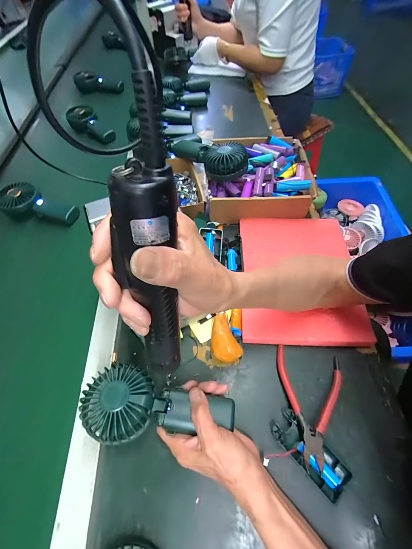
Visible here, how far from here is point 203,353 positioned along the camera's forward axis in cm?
37.7

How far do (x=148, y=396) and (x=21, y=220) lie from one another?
49.4 centimetres

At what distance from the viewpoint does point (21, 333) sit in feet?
1.629

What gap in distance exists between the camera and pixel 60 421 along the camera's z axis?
475 mm

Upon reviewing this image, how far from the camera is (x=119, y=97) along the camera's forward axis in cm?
89.5

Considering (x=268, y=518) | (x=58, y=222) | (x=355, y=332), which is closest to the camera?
(x=268, y=518)

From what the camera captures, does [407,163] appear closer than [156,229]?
No

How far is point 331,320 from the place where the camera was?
36.9 cm

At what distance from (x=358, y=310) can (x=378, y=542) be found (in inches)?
10.29

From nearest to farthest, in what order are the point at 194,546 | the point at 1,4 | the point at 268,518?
the point at 268,518 < the point at 194,546 < the point at 1,4

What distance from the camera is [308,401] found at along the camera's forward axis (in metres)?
0.341

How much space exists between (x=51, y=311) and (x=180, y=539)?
1.487ft

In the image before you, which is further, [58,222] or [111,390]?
[58,222]

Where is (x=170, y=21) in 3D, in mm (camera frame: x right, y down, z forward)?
(-126, -901, 869)

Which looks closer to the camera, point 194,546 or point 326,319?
point 194,546

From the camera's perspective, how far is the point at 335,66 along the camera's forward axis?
1.684m

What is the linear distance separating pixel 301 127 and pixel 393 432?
1.173 meters

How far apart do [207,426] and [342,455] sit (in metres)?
0.185

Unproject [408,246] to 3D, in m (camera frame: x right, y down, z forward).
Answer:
(0.231, -0.032, 0.278)

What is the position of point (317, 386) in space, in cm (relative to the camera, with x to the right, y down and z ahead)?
(16.1, 16.2, 35.3)

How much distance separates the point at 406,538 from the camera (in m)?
0.266

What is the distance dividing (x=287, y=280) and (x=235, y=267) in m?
0.149

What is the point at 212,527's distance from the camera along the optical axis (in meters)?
0.274
